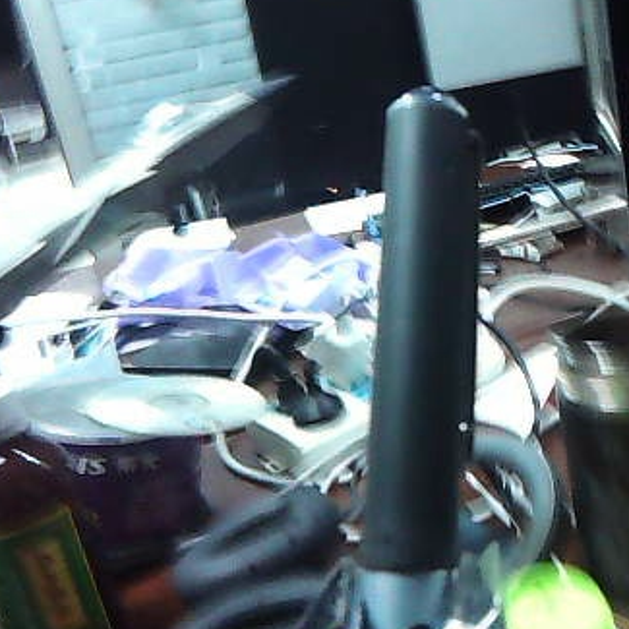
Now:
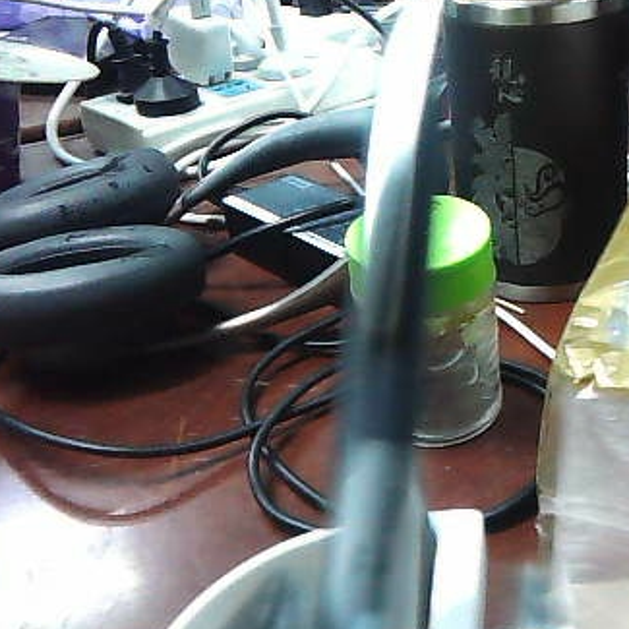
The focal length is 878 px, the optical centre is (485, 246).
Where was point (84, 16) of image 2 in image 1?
[242, 322]
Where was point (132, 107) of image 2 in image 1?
[290, 419]
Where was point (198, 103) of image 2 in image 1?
[345, 414]
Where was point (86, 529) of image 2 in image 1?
out of view
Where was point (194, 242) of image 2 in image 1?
hidden
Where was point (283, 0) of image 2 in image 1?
hidden
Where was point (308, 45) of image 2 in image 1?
hidden
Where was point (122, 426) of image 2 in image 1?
out of view
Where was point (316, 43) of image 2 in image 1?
hidden
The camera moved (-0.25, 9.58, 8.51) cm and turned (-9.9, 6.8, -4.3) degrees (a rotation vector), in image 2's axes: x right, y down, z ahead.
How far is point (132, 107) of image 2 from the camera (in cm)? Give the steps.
Match in image 1: (290, 419)
Lens distortion: small
With the camera's turn undone = (290, 419) rotated by (9.9, -6.8, 4.3) degrees = (174, 249)
Shift in y = 249 - 107 = 142 px
Pixels from centre = 249 - 246 = 3 px
Depth = (focal length * move down - pixels from centre * move ahead) / shift = (878 * 9.58 - 3 * 8.51) / 142 = (8411.24 - 25.53) / 142 = 8385.71 / 142 = 59.1 cm
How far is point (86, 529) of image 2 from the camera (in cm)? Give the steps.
Match in image 1: out of view, so can't triangulate
Depth by eye ≈ 29.7 cm
